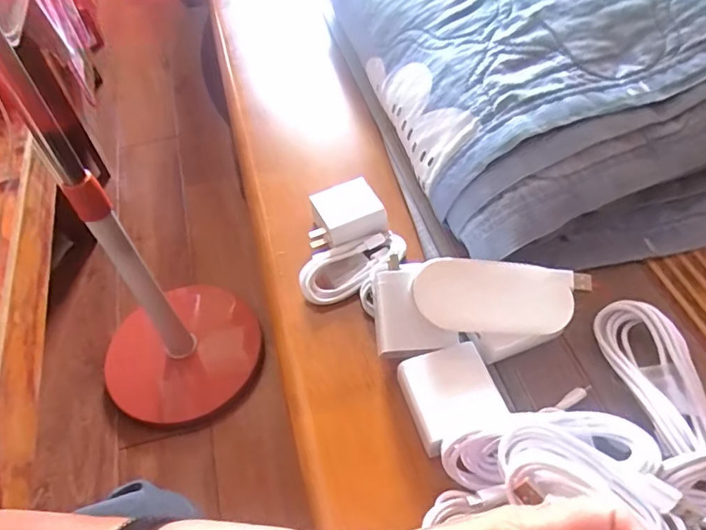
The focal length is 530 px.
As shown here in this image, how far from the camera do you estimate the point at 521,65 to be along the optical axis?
456 mm

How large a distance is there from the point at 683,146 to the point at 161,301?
0.710m

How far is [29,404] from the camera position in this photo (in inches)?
26.83

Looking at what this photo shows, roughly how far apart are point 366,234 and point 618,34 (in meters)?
0.292

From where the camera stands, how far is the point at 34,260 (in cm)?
80.4

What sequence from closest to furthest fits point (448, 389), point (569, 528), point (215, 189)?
point (569, 528)
point (448, 389)
point (215, 189)

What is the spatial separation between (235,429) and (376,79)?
2.000 feet

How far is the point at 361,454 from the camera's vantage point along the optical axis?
347 millimetres

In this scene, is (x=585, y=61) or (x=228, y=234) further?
(x=228, y=234)

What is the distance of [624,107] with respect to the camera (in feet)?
1.403

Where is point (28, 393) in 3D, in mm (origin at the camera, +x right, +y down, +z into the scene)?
(-422, 168, 685)

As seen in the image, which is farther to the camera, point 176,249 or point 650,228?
point 176,249

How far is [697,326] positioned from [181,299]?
3.196 ft

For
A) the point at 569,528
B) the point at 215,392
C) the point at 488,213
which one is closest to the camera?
the point at 569,528

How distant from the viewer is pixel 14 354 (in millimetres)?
699

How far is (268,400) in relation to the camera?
885 mm

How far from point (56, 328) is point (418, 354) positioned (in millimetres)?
915

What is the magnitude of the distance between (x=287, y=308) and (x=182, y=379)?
2.612 feet

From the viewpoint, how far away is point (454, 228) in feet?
1.379

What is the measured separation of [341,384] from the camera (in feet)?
1.203

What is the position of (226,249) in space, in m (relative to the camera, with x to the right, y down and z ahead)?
(-0.340, -0.040, 1.414)

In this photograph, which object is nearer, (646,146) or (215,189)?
(646,146)

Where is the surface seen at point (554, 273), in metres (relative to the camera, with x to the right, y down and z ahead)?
(0.138, 0.006, 0.361)
